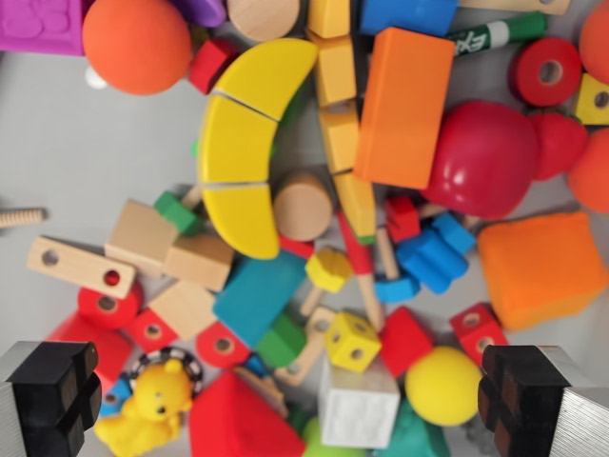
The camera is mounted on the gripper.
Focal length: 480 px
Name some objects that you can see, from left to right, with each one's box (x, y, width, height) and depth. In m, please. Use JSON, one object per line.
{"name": "purple block", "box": [0, 0, 84, 55], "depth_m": 0.280}
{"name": "wooden strip with holes", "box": [28, 236, 108, 63], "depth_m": 0.371}
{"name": "orange ball", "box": [83, 0, 108, 95], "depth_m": 0.266}
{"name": "yellow bear figurine", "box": [94, 359, 98, 98], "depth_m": 0.404}
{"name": "teal rectangular block", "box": [213, 251, 93, 97], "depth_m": 0.363}
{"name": "wooden strip with holes", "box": [274, 307, 62, 80], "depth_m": 0.426}
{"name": "white cube", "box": [319, 357, 82, 92], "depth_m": 0.388}
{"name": "orange rectangular block", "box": [354, 28, 101, 161], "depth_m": 0.294}
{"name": "teal rectangular block", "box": [373, 400, 77, 57], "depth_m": 0.409}
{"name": "yellow ball", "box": [405, 347, 76, 80], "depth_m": 0.376}
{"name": "red toy apple", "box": [422, 101, 118, 118], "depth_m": 0.300}
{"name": "green marker", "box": [446, 11, 101, 45], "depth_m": 0.322}
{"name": "orange cube", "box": [478, 211, 131, 119], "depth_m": 0.363}
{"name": "red toy apple", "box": [529, 112, 59, 69], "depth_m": 0.324}

